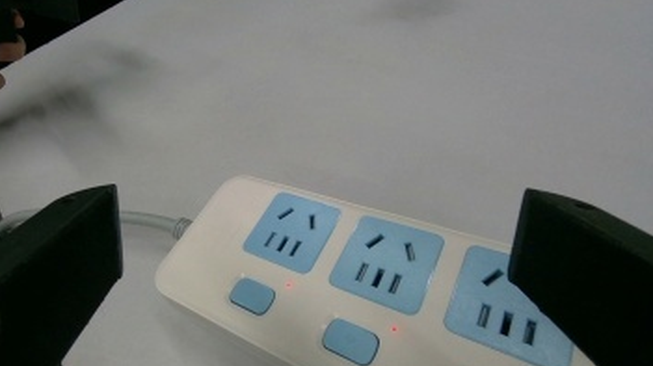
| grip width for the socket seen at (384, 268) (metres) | 0.032 |
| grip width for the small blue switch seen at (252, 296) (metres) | 0.011 |
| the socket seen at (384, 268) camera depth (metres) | 0.149 |
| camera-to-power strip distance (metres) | 0.144 |
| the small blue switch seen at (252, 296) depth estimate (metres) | 0.158 |
